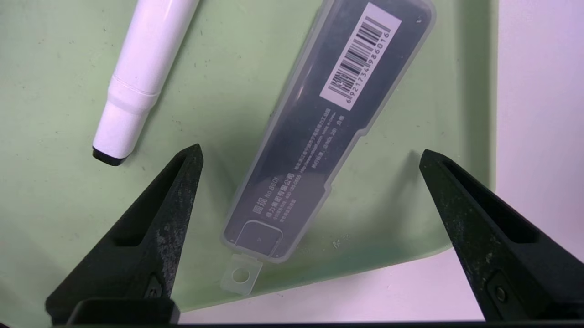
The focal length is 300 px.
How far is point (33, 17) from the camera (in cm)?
11.0
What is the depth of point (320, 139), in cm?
11.5
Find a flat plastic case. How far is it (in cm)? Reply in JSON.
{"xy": [303, 137], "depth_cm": 11.5}
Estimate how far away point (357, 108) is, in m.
0.110
